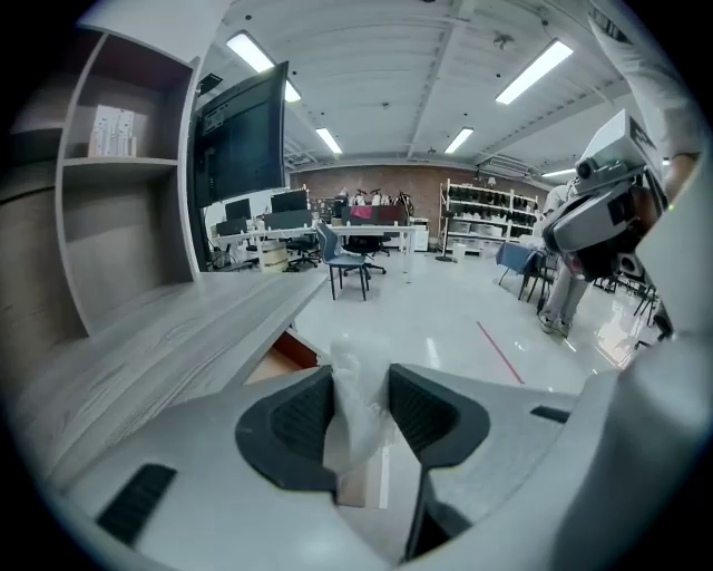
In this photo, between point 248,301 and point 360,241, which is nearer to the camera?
point 248,301

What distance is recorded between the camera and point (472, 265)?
10.494ft

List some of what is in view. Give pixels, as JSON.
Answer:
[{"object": "large monitor", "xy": [241, 138]}]

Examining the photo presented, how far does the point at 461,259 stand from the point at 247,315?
164.40 inches

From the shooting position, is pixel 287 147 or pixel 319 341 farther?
pixel 287 147

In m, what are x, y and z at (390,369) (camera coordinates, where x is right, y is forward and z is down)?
(0.022, 0.105, 0.057)

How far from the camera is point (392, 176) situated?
167.08 inches

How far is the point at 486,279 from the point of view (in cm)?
241.7

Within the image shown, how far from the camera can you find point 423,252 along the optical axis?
179.12 inches

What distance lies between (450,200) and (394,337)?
169.13 inches

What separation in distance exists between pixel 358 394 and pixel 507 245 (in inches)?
112.63

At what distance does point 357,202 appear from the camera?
2.09 meters

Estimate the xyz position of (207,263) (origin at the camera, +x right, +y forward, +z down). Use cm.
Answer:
(-87.0, 78.7, -11.9)

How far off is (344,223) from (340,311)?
1172 mm

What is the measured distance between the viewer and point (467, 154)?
3.34 m

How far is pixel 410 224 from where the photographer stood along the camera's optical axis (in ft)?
6.68

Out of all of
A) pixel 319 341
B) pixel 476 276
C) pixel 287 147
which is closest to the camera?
pixel 319 341

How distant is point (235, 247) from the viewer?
3184 mm
